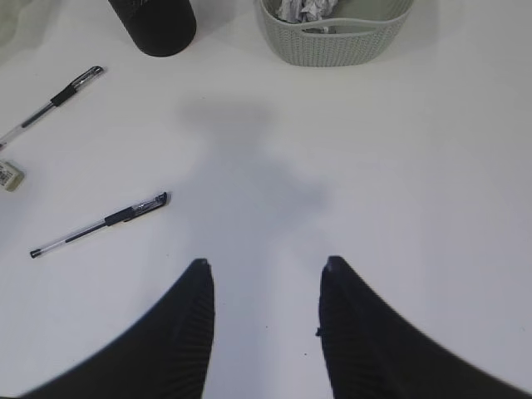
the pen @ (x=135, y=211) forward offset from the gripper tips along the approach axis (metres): 0.282
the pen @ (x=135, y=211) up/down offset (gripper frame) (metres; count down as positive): +0.130
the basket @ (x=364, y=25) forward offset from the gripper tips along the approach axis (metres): 0.302
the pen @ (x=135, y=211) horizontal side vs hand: left
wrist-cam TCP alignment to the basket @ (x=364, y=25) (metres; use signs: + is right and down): [+0.099, -0.050]
